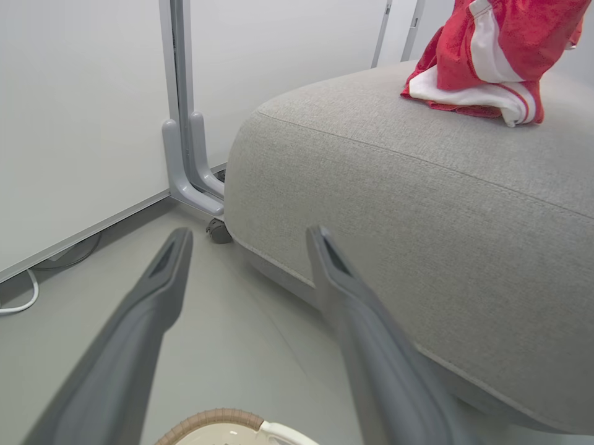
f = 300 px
Is the spot at (478, 371) or is the spot at (150, 233) the farther one from the camera?

The spot at (150, 233)

What's the range from the camera to the spot at (380, 144)?

34.6 cm

How far off is the spot at (171, 285) from whoever took this picture?

7.8 cm

What is the distance between the spot at (171, 285) and the spot at (192, 299), measured point to point?

51.3 cm

Check the photo: how much farther is the spot at (153, 173) than the spot at (192, 299)?

8.9 cm

Using depth, how far is the spot at (380, 144) from the spot at (153, 173)?

50.5 cm

What's the z-distance of the spot at (257, 287) from the camera?

59.7 cm

